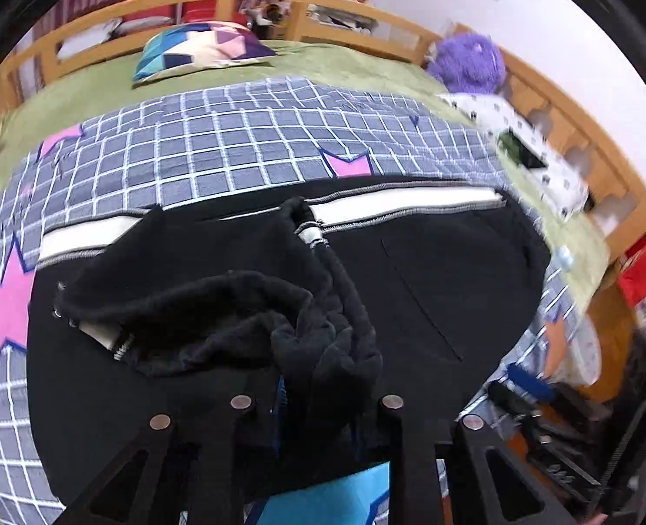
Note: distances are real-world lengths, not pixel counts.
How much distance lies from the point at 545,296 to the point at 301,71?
28.94 inches

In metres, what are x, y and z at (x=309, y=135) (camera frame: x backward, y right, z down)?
(-0.363, -0.019, -0.187)

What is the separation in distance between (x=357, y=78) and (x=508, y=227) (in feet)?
2.017

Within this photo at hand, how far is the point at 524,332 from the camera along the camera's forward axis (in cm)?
27.2

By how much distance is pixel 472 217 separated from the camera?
0.325 meters

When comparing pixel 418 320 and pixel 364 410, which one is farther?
pixel 418 320

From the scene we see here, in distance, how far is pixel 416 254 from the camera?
273mm

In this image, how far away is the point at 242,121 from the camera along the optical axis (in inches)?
13.32

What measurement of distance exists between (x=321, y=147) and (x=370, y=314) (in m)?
0.247

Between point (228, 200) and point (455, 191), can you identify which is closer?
point (228, 200)

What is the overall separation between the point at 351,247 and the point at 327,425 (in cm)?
18.9

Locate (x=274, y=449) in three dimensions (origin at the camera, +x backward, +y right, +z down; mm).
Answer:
(-59, -13, 51)

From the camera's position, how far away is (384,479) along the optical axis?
0.156 metres

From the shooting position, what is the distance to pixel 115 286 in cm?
15.4

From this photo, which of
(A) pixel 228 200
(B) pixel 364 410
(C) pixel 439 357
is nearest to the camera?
(B) pixel 364 410

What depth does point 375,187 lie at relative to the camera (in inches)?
11.89

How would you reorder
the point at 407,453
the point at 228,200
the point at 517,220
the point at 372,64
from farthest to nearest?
the point at 372,64 → the point at 517,220 → the point at 228,200 → the point at 407,453

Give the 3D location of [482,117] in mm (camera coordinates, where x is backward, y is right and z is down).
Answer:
(-753, 585, -549)

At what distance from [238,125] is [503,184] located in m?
0.542

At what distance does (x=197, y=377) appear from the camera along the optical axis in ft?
0.502

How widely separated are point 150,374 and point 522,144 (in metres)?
1.074

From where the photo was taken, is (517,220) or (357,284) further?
(517,220)

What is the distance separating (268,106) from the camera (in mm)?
410
